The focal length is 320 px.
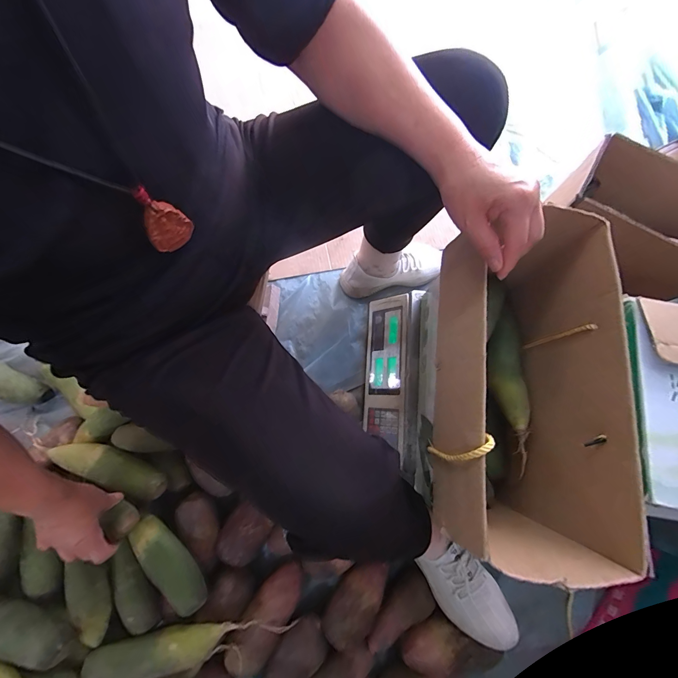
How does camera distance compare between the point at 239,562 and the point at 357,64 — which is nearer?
the point at 357,64

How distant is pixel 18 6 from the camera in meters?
0.130

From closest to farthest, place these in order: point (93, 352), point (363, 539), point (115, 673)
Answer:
point (363, 539)
point (93, 352)
point (115, 673)

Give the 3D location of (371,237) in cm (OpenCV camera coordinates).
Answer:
(5.5, -17.2, 54.5)

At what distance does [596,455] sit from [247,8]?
0.535 metres

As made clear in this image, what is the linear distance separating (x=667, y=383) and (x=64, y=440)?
949mm

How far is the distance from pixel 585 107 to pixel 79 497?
1.521 metres

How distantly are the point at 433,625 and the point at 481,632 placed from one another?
0.253 ft

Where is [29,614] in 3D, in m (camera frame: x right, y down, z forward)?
(-0.426, 0.380, 0.442)

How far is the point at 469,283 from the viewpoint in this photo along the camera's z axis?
358 millimetres

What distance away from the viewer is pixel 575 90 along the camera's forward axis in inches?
40.30

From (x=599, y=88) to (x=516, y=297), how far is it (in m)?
0.949

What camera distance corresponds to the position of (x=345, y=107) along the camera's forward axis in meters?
0.323

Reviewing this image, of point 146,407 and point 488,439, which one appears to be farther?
point 146,407

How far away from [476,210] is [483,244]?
0.114 ft

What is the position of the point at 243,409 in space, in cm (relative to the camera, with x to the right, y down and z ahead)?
(-9.3, 6.9, 31.3)

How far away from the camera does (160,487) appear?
53.3 centimetres

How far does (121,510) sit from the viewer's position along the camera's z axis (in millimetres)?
482

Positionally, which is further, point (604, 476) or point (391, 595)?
point (391, 595)

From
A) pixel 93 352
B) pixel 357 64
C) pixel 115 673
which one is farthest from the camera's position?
pixel 115 673

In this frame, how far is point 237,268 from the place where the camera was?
0.357 metres

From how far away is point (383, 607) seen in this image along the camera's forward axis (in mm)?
537

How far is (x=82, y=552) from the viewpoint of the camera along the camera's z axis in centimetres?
42.8
